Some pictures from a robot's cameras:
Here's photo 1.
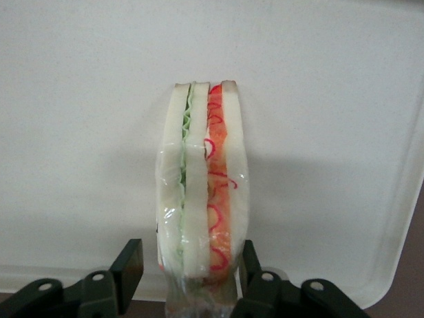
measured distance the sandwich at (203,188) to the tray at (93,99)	11.8cm
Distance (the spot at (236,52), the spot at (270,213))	13.2cm
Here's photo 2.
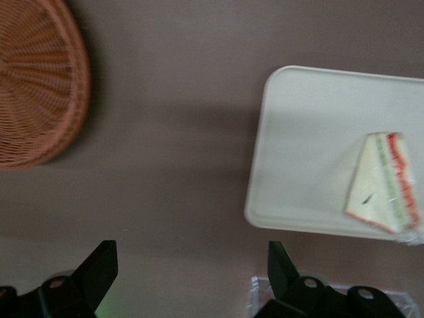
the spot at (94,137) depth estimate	41.0cm
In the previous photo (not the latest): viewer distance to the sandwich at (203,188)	14.7cm
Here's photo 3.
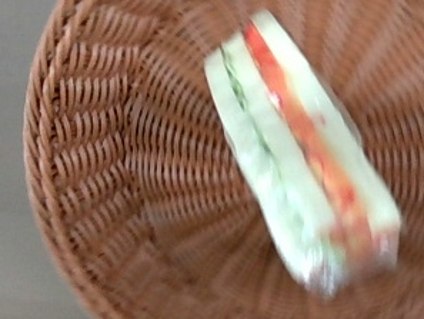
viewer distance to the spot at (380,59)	30.2cm
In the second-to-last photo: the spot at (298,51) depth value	35.3cm
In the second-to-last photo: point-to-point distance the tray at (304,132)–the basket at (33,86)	40.8cm
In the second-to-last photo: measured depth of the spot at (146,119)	39.7cm
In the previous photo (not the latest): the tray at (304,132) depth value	39.3cm
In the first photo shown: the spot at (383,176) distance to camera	22.6cm
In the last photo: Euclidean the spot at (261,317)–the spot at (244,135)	14.3cm
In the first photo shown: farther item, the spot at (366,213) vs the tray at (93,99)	The spot at (366,213)
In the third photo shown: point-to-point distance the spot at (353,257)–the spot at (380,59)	13.9cm
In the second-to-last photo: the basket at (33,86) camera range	37.2cm
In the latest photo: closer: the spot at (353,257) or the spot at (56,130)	The spot at (353,257)
